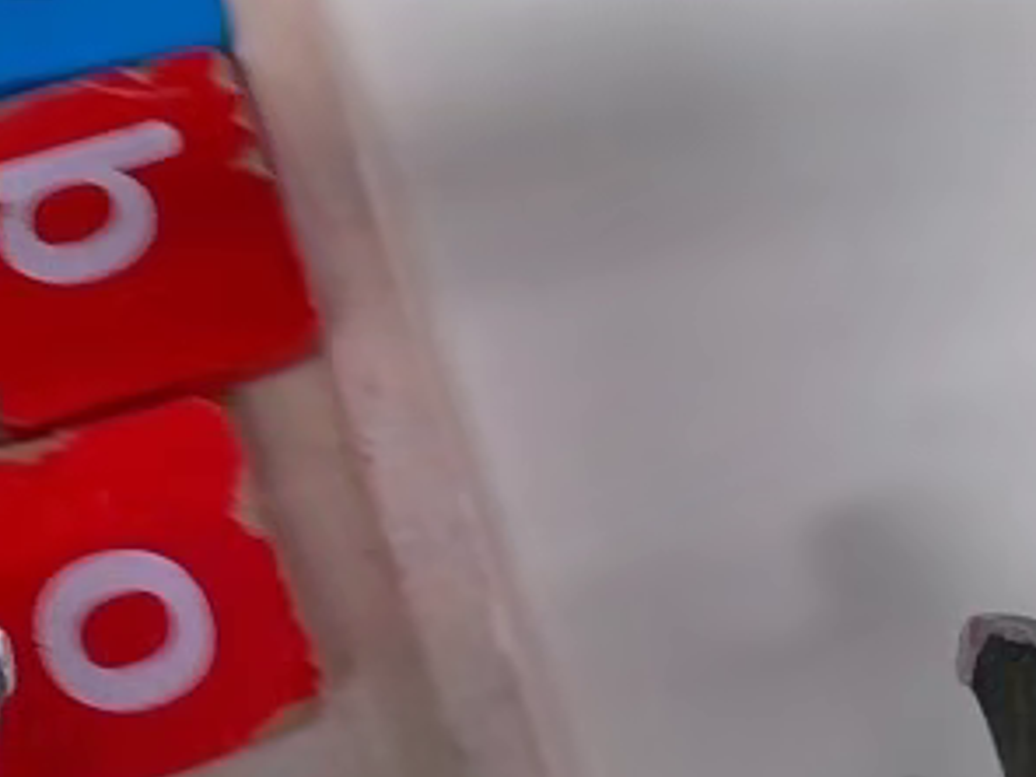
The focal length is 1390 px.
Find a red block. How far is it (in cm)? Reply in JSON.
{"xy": [110, 215], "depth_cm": 12.6}
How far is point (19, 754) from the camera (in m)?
0.118
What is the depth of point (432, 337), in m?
0.136
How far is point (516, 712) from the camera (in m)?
0.128
